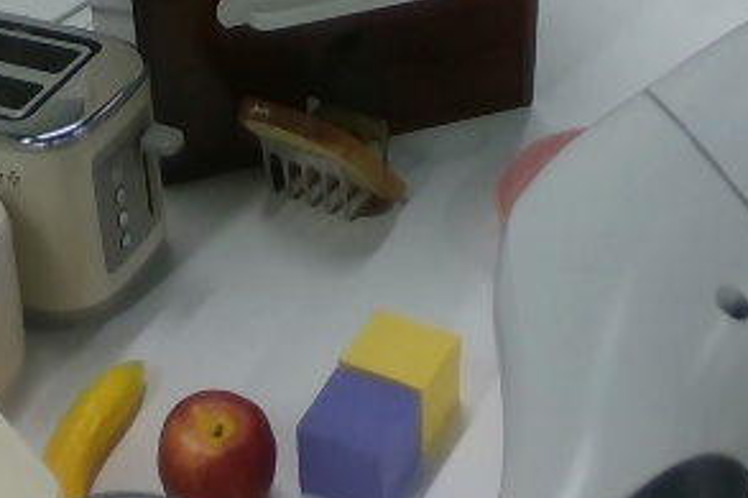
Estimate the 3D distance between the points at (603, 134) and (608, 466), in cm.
10.8
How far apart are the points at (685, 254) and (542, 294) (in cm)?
4.5
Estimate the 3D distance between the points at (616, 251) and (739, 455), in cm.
6.8
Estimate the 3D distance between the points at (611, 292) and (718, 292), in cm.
3.0
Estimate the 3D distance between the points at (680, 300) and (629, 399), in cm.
3.3
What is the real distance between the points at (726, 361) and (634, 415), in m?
0.032
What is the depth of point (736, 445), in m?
0.454
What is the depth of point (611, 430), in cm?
44.8
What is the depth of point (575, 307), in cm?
46.8
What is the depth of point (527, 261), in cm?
48.8
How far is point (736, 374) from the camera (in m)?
0.453
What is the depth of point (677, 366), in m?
0.451
